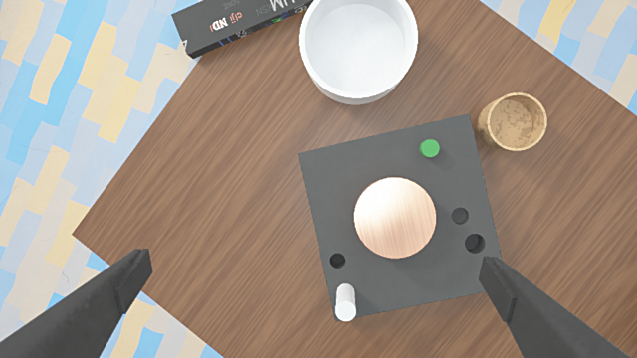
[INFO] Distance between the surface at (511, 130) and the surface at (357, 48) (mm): 118 mm
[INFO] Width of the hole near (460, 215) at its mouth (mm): 11 mm
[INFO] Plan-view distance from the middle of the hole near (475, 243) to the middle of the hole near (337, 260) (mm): 89 mm
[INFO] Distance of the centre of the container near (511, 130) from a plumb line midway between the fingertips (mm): 134 mm
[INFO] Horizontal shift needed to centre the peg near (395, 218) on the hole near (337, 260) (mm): 46 mm
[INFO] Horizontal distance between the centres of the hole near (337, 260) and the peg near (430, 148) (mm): 93 mm
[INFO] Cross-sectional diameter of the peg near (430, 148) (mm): 11 mm
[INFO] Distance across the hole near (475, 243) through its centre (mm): 13 mm
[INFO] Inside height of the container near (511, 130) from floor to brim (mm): 16 mm
